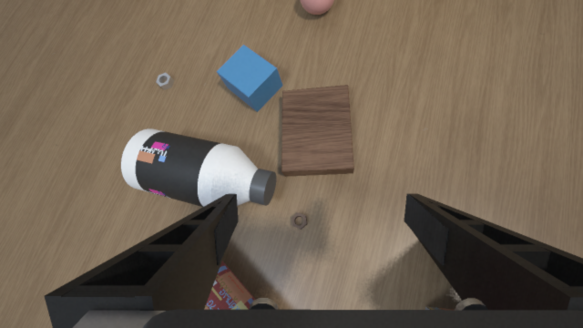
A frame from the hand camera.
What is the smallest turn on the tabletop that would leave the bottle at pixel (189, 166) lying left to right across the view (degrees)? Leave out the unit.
15
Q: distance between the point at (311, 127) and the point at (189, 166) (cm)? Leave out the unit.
11.3
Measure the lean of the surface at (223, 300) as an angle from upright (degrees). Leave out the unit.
50
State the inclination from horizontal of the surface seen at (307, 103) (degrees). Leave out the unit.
0
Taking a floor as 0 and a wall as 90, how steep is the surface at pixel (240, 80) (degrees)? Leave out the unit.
0
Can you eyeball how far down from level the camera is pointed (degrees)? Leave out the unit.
70
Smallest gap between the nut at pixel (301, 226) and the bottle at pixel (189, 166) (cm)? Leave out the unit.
2.5
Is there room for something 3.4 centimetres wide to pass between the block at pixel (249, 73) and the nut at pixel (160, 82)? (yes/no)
Yes
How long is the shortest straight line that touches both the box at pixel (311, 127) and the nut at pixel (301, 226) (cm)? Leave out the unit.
3.6
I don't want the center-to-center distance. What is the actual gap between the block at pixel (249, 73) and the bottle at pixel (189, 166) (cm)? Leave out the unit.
5.1
